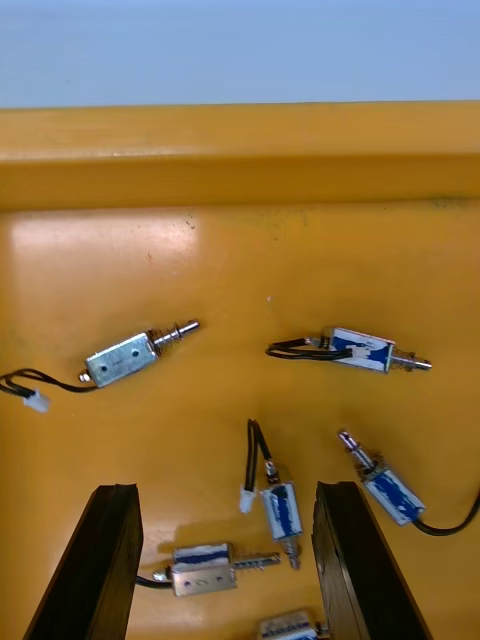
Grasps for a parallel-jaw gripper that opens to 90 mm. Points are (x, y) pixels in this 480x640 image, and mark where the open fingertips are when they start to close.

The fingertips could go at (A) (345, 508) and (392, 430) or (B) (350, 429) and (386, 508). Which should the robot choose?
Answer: A

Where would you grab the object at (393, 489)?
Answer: [[341, 493], [401, 444]]

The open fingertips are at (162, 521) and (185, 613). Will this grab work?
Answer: Yes

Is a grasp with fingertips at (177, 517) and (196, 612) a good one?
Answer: Yes

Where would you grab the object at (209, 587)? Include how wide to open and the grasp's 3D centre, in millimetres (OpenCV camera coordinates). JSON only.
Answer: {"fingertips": [[200, 529], [213, 597]], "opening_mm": 38, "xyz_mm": [-12, 126, 194]}

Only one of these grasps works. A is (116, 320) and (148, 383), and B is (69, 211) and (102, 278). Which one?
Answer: A

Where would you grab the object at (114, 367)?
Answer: [[129, 309], [164, 381]]

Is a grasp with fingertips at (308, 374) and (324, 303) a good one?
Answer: Yes

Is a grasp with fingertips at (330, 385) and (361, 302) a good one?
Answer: Yes

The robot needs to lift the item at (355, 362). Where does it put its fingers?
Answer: [[320, 380], [337, 300]]

